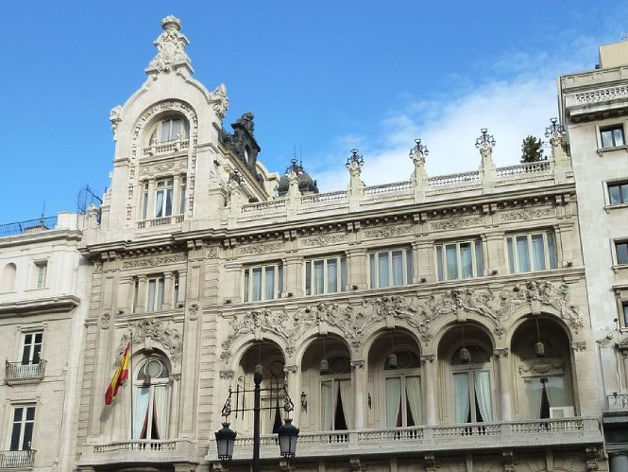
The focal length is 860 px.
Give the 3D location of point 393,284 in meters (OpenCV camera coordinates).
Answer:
(3.63, 2.20, 39.41)

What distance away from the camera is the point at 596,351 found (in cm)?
3508

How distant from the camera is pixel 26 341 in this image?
144ft

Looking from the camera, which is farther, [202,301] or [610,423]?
[202,301]

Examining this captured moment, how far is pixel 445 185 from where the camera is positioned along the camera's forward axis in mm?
39708

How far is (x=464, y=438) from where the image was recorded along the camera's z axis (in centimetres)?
3515

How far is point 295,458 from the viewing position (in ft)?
121

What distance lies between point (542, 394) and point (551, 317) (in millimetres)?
3458

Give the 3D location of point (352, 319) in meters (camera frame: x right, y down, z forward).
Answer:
(1.75, 3.76, 39.07)

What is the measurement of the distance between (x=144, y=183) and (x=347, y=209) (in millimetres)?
11754

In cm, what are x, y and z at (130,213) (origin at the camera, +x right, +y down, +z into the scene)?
(-952, -118, 4505)

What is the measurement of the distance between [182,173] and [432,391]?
1746 cm

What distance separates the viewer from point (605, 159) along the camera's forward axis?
1499 inches

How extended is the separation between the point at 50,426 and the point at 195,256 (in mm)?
10503

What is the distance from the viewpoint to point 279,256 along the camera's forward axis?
4144cm

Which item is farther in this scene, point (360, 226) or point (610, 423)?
point (360, 226)

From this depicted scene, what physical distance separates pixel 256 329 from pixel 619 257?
1647cm

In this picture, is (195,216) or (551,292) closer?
(551,292)

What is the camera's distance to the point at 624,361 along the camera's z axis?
3463cm

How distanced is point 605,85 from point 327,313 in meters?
16.4

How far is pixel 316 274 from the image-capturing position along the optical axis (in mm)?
40849
